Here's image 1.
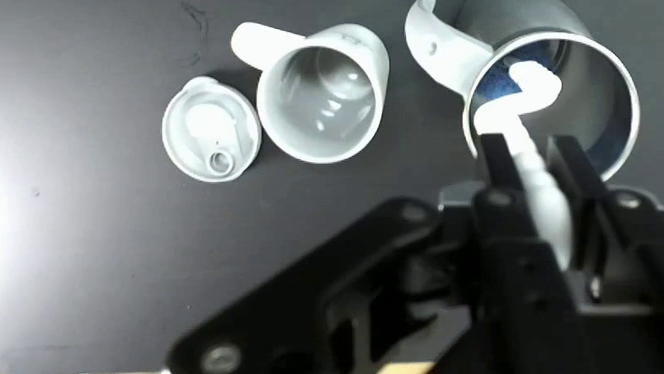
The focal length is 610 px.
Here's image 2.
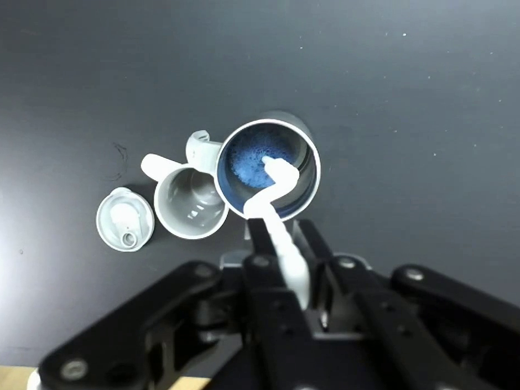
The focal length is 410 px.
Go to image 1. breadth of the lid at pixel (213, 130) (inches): 3.5
